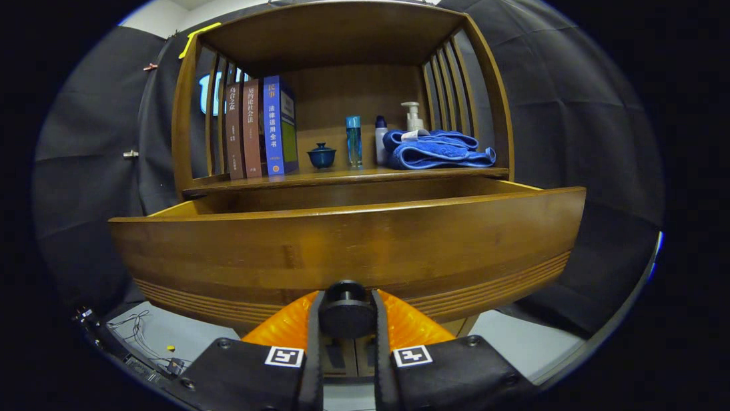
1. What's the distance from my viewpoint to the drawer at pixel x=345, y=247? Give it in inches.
about 5.4 in
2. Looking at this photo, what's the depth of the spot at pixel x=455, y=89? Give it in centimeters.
about 39.5 cm
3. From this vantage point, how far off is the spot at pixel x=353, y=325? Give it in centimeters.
about 10.2 cm
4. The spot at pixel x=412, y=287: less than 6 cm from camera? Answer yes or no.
no
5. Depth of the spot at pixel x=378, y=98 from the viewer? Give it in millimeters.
about 564 mm
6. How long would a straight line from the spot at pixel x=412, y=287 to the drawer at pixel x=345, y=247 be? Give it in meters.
about 0.063 m
